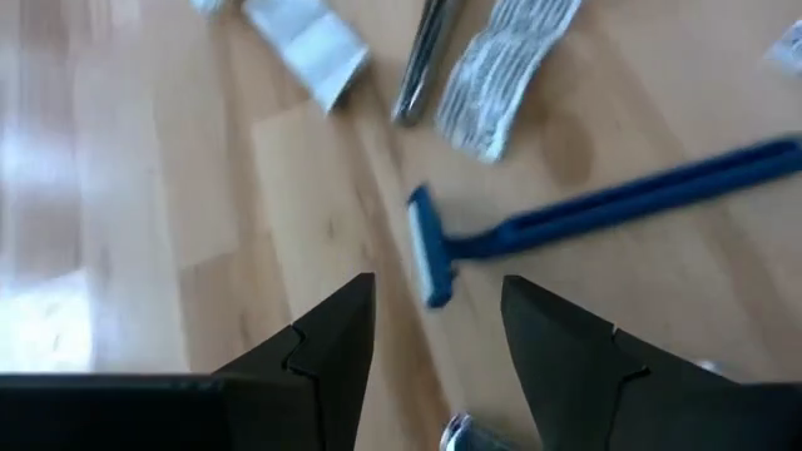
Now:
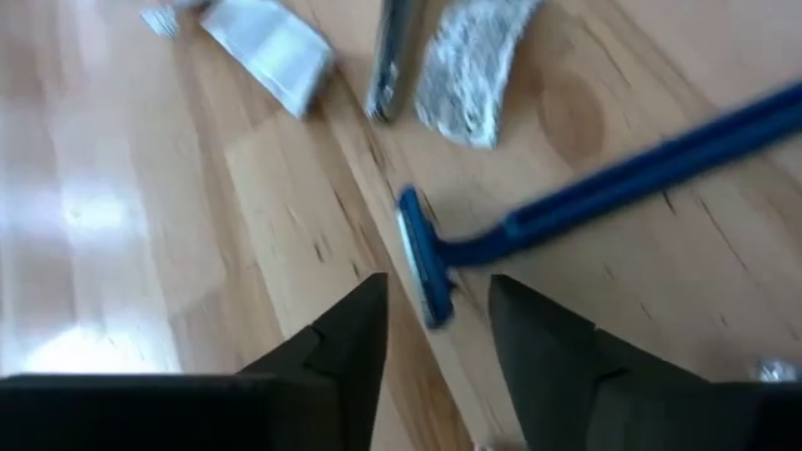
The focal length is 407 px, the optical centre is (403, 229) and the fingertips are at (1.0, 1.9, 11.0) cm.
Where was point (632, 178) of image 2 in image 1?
[612, 204]
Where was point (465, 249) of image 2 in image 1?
[465, 246]
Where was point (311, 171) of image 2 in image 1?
[332, 159]
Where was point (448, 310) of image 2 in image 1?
[447, 294]
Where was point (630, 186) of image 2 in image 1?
[614, 210]
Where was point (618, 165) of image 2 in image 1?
[606, 191]
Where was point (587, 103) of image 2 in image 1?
[582, 137]
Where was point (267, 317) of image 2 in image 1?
[275, 282]
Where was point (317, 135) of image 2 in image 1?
[342, 129]
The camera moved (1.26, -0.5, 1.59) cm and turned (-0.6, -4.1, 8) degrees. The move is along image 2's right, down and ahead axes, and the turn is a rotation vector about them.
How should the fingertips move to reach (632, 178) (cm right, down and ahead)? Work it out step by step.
Match in image 1: (612, 204)
Lens distortion: small, but the shift is too small to rely on once the turn is undone
Estimated depth: about 9.9 cm
Right of the camera = (x - centre x) * depth / focal length = (632 - 403) * 9.9 / 407 = 5.6 cm
Down from the camera = (y - centre y) * depth / focal length = (178 - 229) * 9.9 / 407 = -1.2 cm
From the fingertips = (right, down, depth) - fingertips = (5.6, -1.2, 9.9) - (1.0, 1.9, 11.0) = (4.6, -3.1, -1.1) cm
Is that point where the fingertips would close? no
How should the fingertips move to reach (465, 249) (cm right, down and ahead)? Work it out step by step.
Match in image 1: (465, 246)
Lens distortion: small
Corrected for the turn = (465, 246) rotated by (0.6, 4.1, -8) degrees = (497, 231)
Shift in x = 497 - 465 = 32 px
Pixels from centre = 497 - 403 = 94 px
Depth = (focal length * move right - pixels from centre * move ahead) / shift = (407 * 1.26 - 94 * 1.59) / 32 = (512.82 - 149.46) / 32 = 363.36 / 32 = 11.4 cm
Right of the camera = (x - centre x) * depth / focal length = (465 - 403) * 11.4 / 407 = 1.7 cm
Down from the camera = (y - centre y) * depth / focal length = (249 - 229) * 11.4 / 407 = 0.6 cm
From the fingertips = (right, down, depth) - fingertips = (1.7, 0.6, 11.4) - (1.0, 1.9, 11.0) = (0.7, -1.3, 0.4) cm
Is that point where the fingertips would close? maybe
